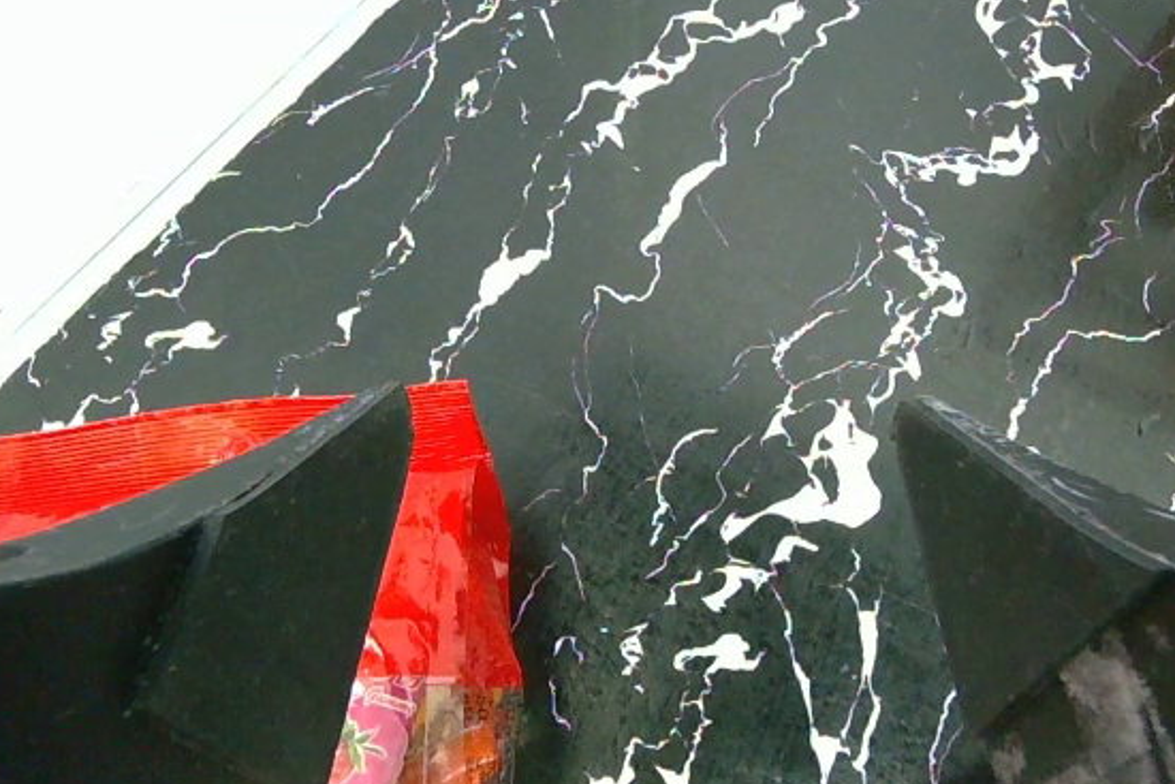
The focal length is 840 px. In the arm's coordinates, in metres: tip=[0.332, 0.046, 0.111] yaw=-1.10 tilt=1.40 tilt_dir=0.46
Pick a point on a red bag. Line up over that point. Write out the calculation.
Red bag: at (424, 744)
Going straight down, the gripper lands at: (640, 556)
Error right in the image: about -0.042 m
Error up in the image: about -0.051 m
Image right, in the arm's axes = (cos(yaw), sin(yaw)) = (cos(-1.10), sin(-1.10)) = (0.454, -0.891)
Image up, in the arm's axes = (-sin(yaw), cos(yaw)) = (0.891, 0.454)
Move = error right * image right + error up * image up = -0.042 * (0.454, -0.891) + (-0.051) * (0.891, 0.454) = (-0.065, 0.014) m
Goal = tip + move = (0.332, 0.046) + (-0.065, 0.014) = (0.267, 0.060) m
Length of the move = sqrt((-0.065)^2 + 0.014^2) = 0.066 m
Lined up to begin with (within 0.02 m)? 0.066 >= 0.02, so no
